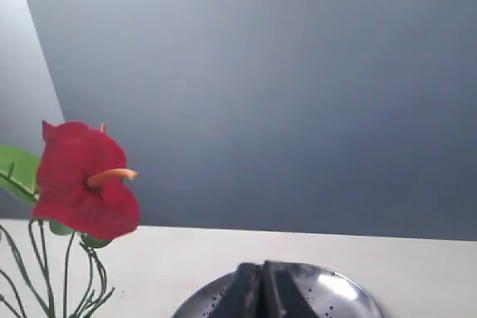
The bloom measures 2.3 inches across.
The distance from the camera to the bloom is 10.8 inches.
